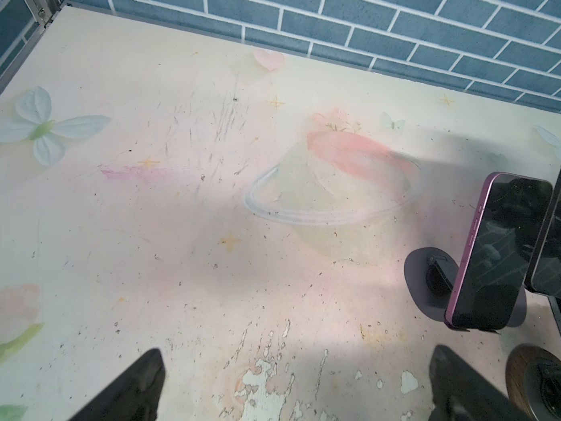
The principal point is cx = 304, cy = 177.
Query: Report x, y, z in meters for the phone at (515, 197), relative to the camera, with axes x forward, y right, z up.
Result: [0.249, 0.204, 0.004]
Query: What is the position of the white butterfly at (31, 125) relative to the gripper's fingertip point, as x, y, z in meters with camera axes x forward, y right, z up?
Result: [0.229, -0.314, 0.138]
